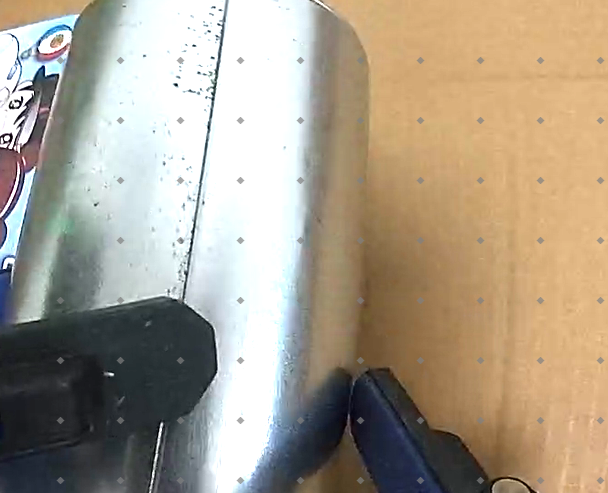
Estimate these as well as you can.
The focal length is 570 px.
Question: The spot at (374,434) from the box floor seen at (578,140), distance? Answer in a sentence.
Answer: The distance is about 0.115 m.

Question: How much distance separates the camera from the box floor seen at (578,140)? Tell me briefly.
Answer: 0.162 m or so.

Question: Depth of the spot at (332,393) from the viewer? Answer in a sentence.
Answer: The spot at (332,393) sits about 0.107 m away.

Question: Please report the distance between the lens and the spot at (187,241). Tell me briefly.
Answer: Depth: 0.095 m.

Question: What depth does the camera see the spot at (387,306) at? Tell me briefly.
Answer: Roughly 0.165 m.

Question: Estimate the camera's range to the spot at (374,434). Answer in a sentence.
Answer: It's 0.105 m away.

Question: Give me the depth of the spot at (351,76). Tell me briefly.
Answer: Close to 0.120 m.

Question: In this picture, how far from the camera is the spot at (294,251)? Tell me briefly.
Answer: Estimated at 0.102 m.

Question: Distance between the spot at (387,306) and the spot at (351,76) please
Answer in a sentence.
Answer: The distance is about 0.072 m.

